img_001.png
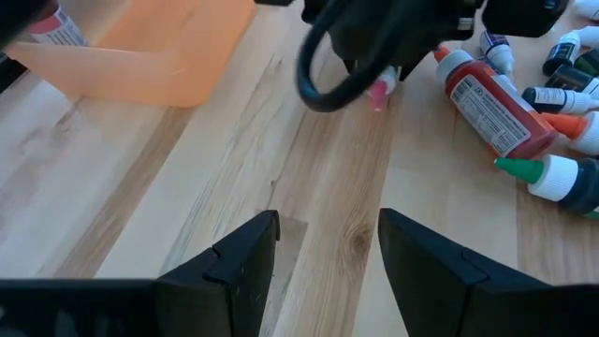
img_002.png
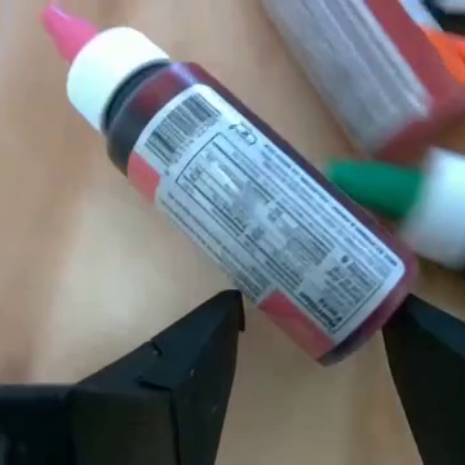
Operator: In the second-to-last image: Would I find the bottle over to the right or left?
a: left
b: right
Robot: b: right
